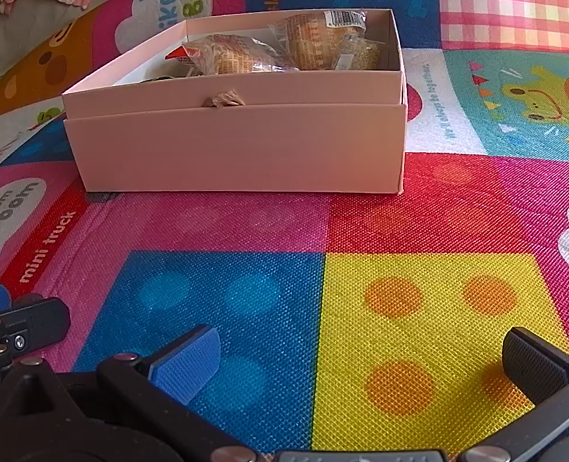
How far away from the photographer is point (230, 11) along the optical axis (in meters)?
0.417

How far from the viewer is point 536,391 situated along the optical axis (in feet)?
0.321

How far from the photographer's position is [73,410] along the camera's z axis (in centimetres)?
6.9

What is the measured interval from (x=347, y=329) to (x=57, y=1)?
51.77 inches

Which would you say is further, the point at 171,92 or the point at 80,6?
the point at 80,6

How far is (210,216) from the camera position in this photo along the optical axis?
0.232m

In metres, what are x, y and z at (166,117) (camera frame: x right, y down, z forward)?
(-0.065, -0.060, 0.222)

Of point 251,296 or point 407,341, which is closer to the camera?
point 407,341

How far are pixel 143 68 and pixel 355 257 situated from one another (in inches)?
9.31

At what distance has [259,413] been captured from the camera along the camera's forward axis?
0.141 metres

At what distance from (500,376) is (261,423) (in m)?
0.088

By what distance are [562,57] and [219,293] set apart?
15.99 inches

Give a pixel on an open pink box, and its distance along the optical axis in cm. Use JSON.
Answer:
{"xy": [245, 143], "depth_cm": 22.4}

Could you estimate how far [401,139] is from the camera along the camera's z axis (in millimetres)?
207

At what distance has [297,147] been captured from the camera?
0.220 meters

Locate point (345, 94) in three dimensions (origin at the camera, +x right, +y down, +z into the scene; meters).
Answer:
(0.028, -0.066, 0.200)

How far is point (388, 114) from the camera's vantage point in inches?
7.88
